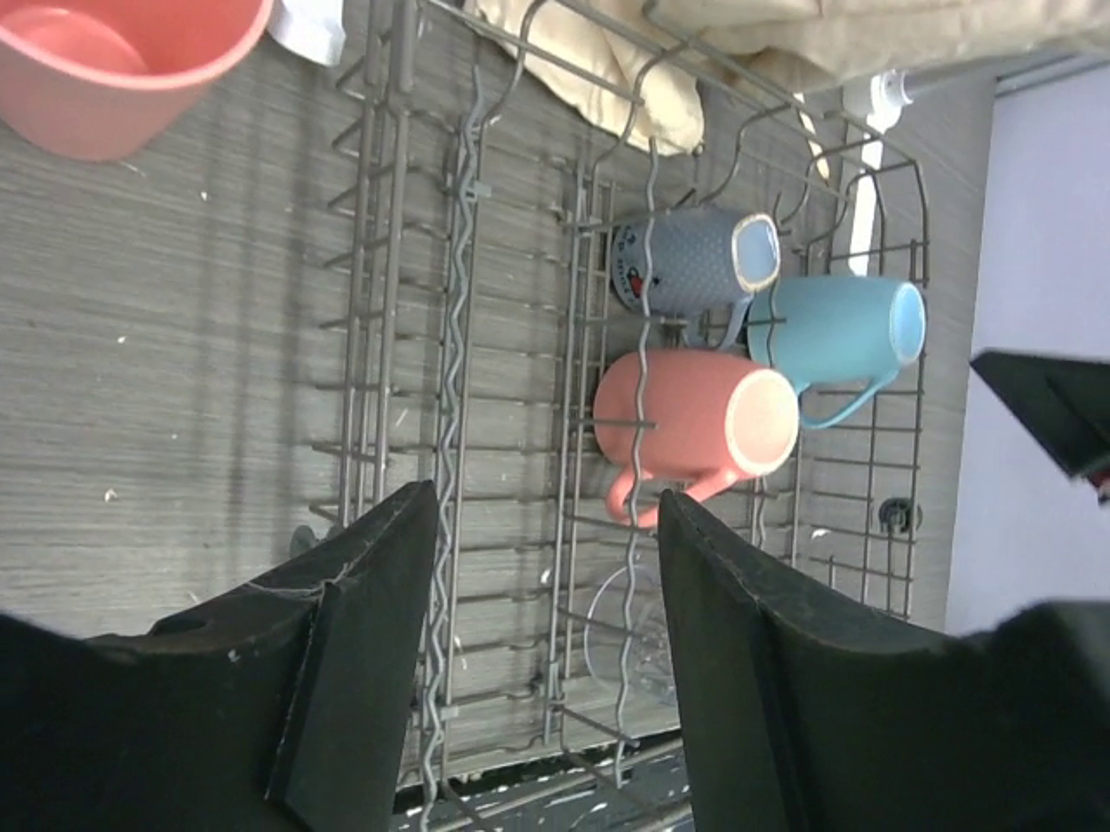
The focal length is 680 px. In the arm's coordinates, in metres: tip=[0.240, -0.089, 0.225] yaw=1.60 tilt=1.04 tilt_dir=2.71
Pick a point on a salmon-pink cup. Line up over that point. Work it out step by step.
Salmon-pink cup: pixel (97, 73)
Where the gripper would land: (276, 451)
Error right in the picture ≈ -0.079 m
Error up in the picture ≈ 0.103 m
Picture right, in the arm's axes = (cos(yaw), sin(yaw)) = (cos(1.60), sin(1.60)) = (-0.029, 1.000)
Picture up, in the arm's axes = (-sin(yaw), cos(yaw)) = (-1.000, -0.029)
Move = error right × picture right + error up × picture up = -0.079 × (-0.029, 1.000) + 0.103 × (-1.000, -0.029) = (-0.101, -0.082) m
New position = tip + move = (0.240, -0.089) + (-0.101, -0.082) = (0.139, -0.171) m
Length of the move = √((-0.101)² + (-0.082)²) = 0.130 m
Lined up to begin with (within 0.02 m)? 0.130 ≥ 0.02, so no
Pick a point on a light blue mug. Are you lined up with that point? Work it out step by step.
Light blue mug: pixel (845, 328)
Where the gripper would land: (276, 451)
Error right in the picture ≈ 0.352 m
Error up in the picture ≈ 0.081 m
Picture right, in the arm's axes = (cos(yaw), sin(yaw)) = (cos(1.60), sin(1.60)) = (-0.029, 1.000)
Picture up, in the arm's axes = (-sin(yaw), cos(yaw)) = (-1.000, -0.029)
Move = error right × picture right + error up × picture up = 0.352 × (-0.029, 1.000) + 0.081 × (-1.000, -0.029) = (-0.091, 0.350) m
New position = tip + move = (0.240, -0.089) + (-0.091, 0.350) = (0.149, 0.261) m
Length of the move = √((-0.091)² + 0.350²) = 0.362 m
Lined up (within 0.02 m)? 0.362 ≥ 0.02, so no
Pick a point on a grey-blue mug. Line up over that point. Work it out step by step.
Grey-blue mug: pixel (715, 255)
Where the gripper would land: (276, 451)
Error right in the picture ≈ 0.211 m
Error up in the picture ≈ 0.108 m
Picture right, in the arm's axes = (cos(yaw), sin(yaw)) = (cos(1.60), sin(1.60)) = (-0.029, 1.000)
Picture up, in the arm's axes = (-sin(yaw), cos(yaw)) = (-1.000, -0.029)
Move = error right × picture right + error up × picture up = 0.211 × (-0.029, 1.000) + 0.108 × (-1.000, -0.029) = (-0.114, 0.208) m
New position = tip + move = (0.240, -0.089) + (-0.114, 0.208) = (0.126, 0.119) m
Length of the move = √((-0.114)² + 0.208²) = 0.237 m
Lined up to begin with (within 0.02 m)? 0.237 ≥ 0.02, so no
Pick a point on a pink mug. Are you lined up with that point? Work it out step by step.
Pink mug: pixel (722, 411)
Where the gripper would land: (276, 451)
Error right in the picture ≈ 0.193 m
Error up in the picture ≈ 0.020 m
Picture right, in the arm's axes = (cos(yaw), sin(yaw)) = (cos(1.60), sin(1.60)) = (-0.029, 1.000)
Picture up, in the arm's axes = (-sin(yaw), cos(yaw)) = (-1.000, -0.029)
Move = error right × picture right + error up × picture up = 0.193 × (-0.029, 1.000) + 0.020 × (-1.000, -0.029) = (-0.026, 0.192) m
New position = tip + move = (0.240, -0.089) + (-0.026, 0.192) = (0.214, 0.103) m
Length of the move = √((-0.026)² + 0.192²) = 0.194 m
Lined up (within 0.02 m)? 0.194 ≥ 0.02, so no
